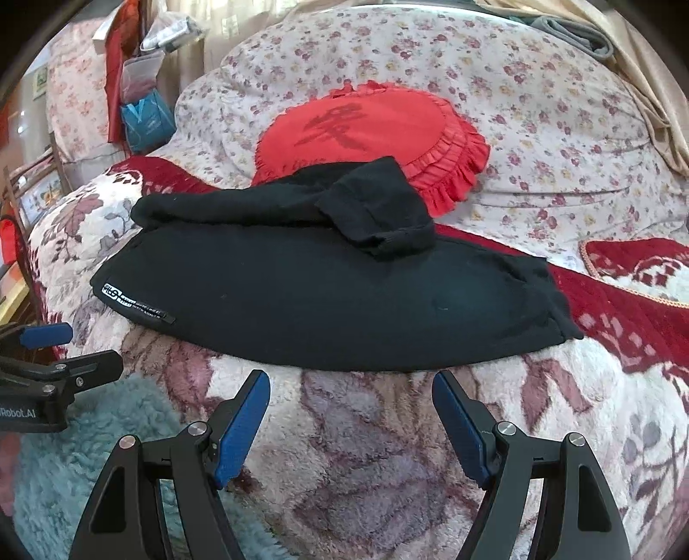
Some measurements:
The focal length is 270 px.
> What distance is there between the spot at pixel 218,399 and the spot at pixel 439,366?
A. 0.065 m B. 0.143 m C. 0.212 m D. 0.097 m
B. 0.143 m
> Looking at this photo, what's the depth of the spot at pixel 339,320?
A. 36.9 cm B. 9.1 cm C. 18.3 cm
C. 18.3 cm
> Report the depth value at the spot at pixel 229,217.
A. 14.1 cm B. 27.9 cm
B. 27.9 cm
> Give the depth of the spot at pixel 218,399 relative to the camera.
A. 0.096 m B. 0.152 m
B. 0.152 m
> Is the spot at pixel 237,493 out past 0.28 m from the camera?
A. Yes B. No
B. No
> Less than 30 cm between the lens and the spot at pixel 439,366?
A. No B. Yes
B. Yes
